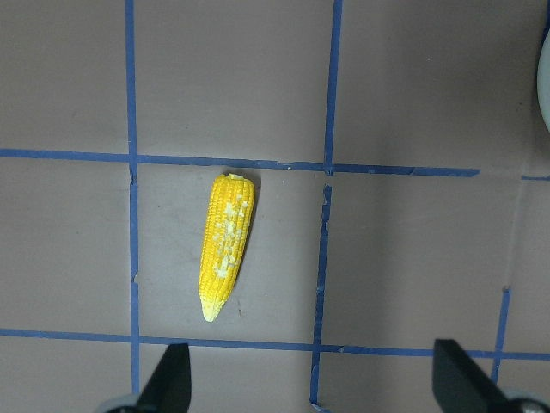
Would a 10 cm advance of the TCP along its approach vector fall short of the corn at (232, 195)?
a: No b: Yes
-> b: Yes
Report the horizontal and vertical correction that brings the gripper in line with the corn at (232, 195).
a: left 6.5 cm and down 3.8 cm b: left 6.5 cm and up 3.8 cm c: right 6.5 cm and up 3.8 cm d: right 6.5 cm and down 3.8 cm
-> b: left 6.5 cm and up 3.8 cm
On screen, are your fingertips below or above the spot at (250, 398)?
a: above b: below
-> a: above
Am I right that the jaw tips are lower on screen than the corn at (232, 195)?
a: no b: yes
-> b: yes
